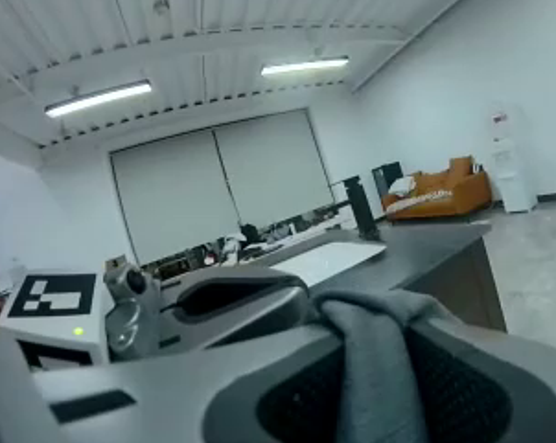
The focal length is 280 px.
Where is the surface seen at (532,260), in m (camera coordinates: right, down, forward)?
(1.669, 0.332, 1.360)

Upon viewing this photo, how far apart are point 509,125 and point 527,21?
1193 mm

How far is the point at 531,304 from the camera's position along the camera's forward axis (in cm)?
102.8

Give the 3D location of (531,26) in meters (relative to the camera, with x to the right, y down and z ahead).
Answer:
(2.360, -1.998, 1.576)

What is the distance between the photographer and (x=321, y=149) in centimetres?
509.3

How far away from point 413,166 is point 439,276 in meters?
4.397

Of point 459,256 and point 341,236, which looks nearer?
point 459,256

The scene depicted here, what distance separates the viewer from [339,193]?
523.1 cm

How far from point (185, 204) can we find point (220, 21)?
3162 millimetres

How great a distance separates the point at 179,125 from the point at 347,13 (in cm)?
329.2

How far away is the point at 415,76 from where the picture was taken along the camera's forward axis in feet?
11.289

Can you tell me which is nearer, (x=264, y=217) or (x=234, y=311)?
(x=234, y=311)

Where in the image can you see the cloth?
(369,425)

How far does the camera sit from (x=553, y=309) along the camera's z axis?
890 millimetres

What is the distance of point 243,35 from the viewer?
2836 mm

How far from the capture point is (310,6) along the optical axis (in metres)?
2.525

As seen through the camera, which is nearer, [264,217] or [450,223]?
[450,223]

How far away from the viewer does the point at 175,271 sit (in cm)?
495.5
